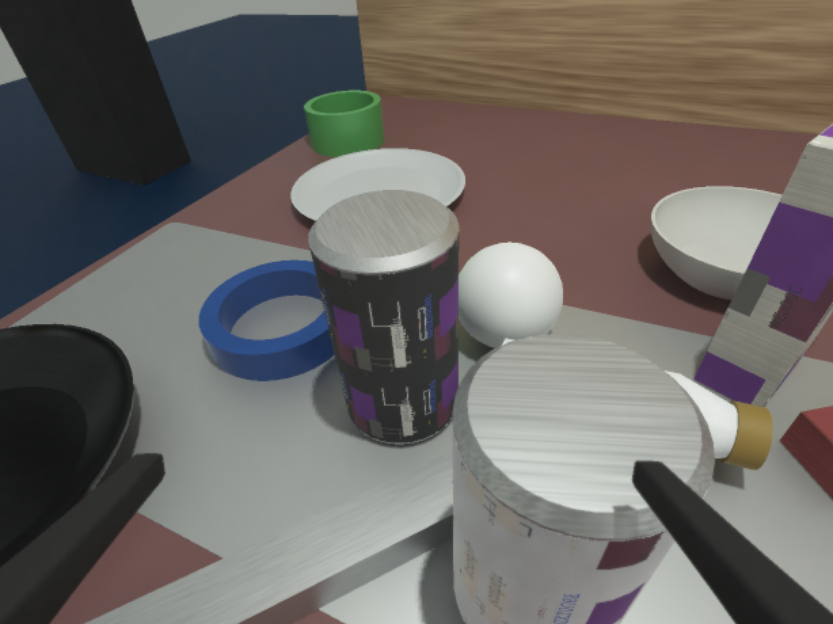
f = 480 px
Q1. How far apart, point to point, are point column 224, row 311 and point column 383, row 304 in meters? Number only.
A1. 0.185

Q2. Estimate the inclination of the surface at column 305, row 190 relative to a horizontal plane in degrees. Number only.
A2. 29

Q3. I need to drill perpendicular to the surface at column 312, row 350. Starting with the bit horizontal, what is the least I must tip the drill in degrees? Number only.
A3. 0

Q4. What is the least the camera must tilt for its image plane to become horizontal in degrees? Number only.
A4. 50

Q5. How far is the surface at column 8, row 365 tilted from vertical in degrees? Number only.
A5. 63

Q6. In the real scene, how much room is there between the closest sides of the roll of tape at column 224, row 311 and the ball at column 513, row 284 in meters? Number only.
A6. 0.072

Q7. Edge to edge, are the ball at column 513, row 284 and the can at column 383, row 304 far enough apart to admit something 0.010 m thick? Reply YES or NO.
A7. YES.

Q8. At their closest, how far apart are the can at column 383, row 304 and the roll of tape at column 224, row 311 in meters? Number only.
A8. 0.029

